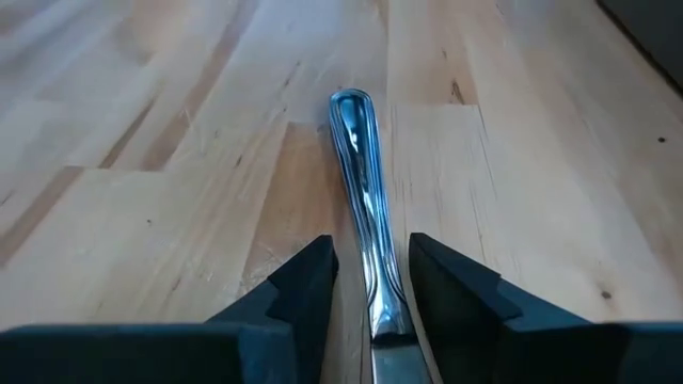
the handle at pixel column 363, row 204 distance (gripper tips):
2 centimeters.
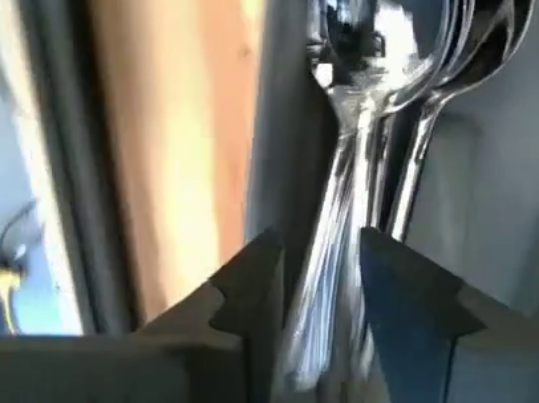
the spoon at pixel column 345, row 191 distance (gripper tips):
4 centimeters.
